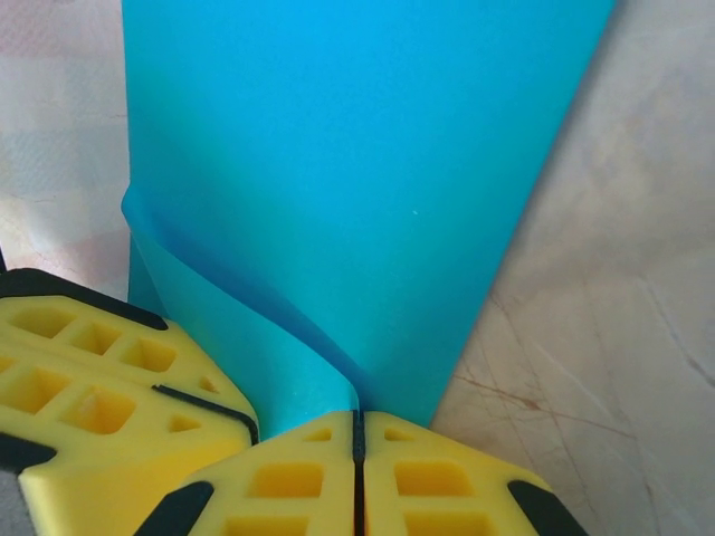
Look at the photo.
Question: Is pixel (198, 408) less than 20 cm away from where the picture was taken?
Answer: Yes

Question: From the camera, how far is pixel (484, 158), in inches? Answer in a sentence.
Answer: The camera is separated from pixel (484, 158) by 2.4 in.

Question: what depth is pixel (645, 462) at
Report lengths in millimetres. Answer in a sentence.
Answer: Pixel (645, 462) is at a depth of 63 mm.

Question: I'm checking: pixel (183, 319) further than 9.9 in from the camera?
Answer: No

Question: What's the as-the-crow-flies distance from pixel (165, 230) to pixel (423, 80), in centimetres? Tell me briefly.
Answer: Straight-line distance, pixel (165, 230) to pixel (423, 80): 8.0 cm.

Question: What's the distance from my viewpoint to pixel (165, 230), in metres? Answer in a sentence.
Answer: Seen from the camera, pixel (165, 230) lies at a depth of 0.115 m.

